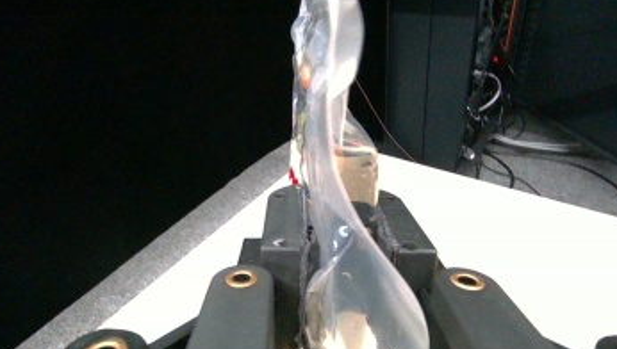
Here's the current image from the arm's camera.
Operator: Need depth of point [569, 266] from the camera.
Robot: 31.6 centimeters
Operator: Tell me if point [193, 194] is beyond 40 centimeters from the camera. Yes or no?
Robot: yes
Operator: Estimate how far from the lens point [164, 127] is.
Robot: 94.3 centimeters
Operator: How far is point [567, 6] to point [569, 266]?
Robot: 137.1 centimeters
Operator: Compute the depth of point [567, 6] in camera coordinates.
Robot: 134.1 centimeters
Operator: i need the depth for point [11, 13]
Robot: 65.0 centimeters
